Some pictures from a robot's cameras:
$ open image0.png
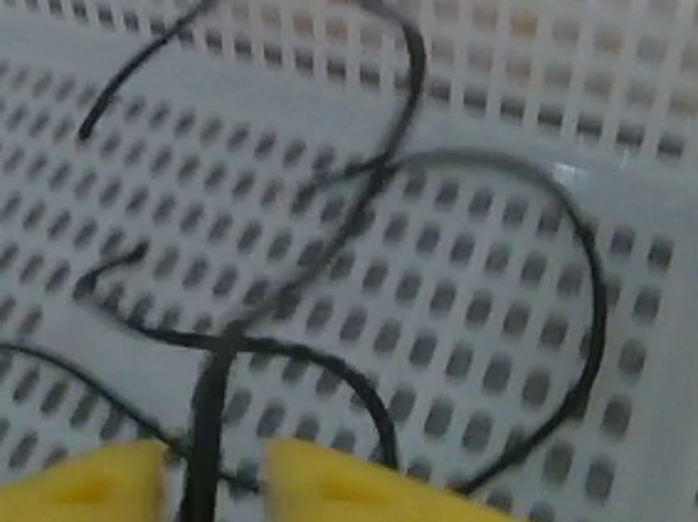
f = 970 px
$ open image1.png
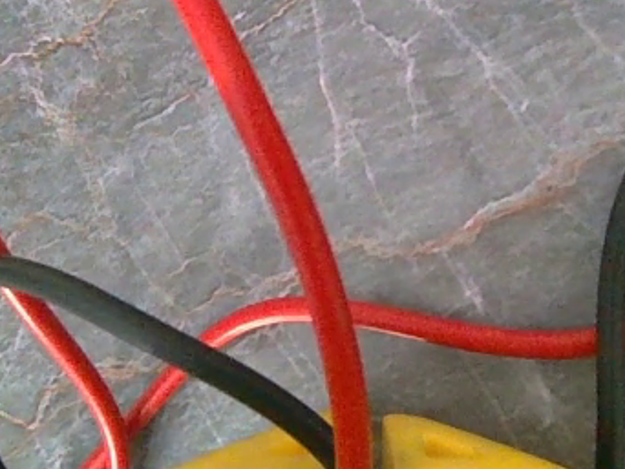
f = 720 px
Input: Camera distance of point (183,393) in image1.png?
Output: The camera's distance to point (183,393) in image1.png comes out to 10.9 centimetres.
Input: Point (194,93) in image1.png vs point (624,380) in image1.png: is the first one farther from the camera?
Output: yep
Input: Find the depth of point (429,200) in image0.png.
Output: In camera coordinates, point (429,200) in image0.png has a depth of 27.6 centimetres.
